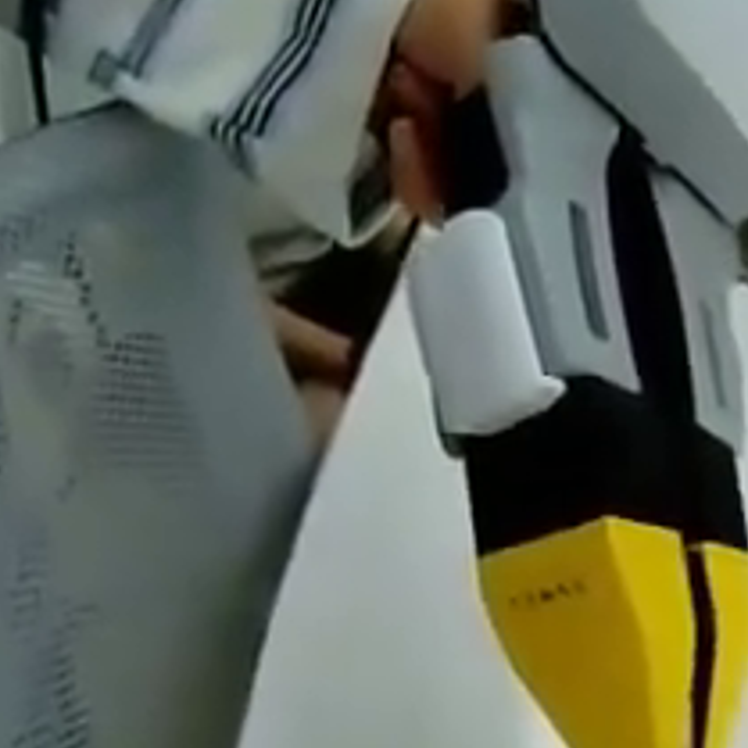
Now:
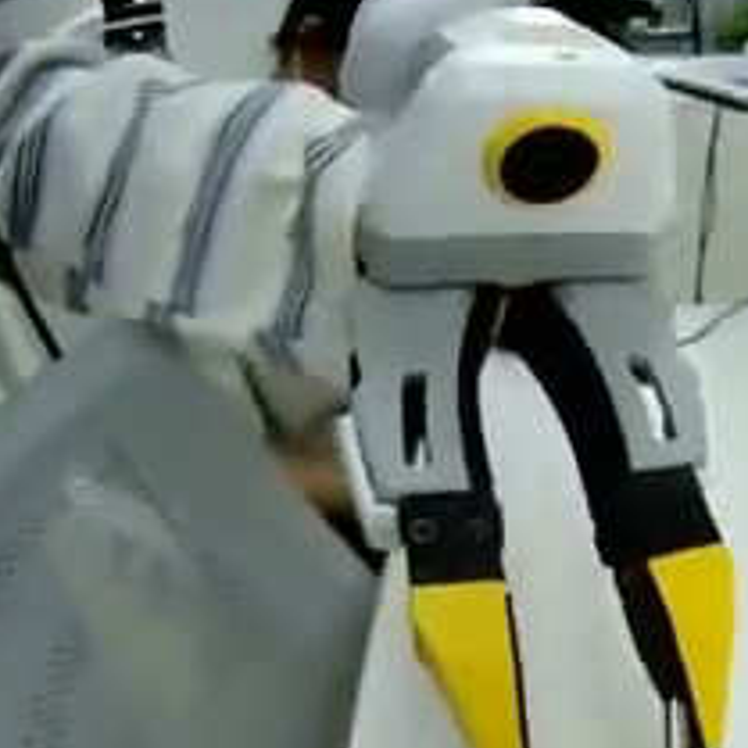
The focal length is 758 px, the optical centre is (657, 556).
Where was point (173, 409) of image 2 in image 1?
[169, 214]
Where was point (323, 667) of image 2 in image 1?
[243, 541]
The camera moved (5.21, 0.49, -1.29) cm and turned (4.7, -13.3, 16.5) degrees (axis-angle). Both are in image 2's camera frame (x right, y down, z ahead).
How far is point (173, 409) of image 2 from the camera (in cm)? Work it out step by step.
Same point in image 1: (169, 214)
Lens distortion: too large to triangulate
Depth ~ 24.1 cm
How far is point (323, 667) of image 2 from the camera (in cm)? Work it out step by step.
Same point in image 1: (243, 541)
Lens distortion: too large to triangulate
Depth ~ 28.4 cm
